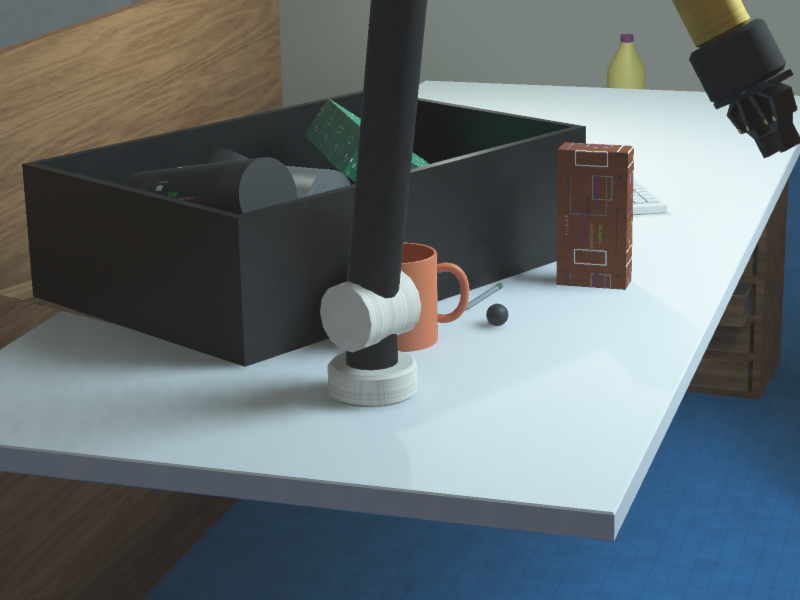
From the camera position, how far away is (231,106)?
3478 mm

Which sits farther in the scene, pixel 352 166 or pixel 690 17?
pixel 352 166

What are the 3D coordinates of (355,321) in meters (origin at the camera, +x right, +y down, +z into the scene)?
(-0.046, 0.022, 1.874)

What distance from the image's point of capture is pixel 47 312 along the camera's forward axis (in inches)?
111.93

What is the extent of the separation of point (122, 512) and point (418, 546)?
596mm

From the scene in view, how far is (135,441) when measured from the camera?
1819 mm

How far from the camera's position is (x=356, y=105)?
2.62 m

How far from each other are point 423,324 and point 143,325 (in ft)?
1.10

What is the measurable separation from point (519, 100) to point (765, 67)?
191.3cm

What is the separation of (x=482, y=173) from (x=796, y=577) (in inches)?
54.02

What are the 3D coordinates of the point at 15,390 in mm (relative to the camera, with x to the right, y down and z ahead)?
(-414, 97, 1966)

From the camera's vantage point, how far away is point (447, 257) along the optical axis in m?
2.23

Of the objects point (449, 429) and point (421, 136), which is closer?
point (449, 429)

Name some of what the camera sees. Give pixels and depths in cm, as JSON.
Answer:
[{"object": "pencil", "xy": [484, 296], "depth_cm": 223.7}]

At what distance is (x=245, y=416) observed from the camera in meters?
1.88

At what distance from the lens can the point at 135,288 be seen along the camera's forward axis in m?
2.13

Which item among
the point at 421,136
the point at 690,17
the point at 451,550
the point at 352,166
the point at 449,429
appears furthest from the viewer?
the point at 451,550

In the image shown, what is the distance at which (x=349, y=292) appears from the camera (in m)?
1.87
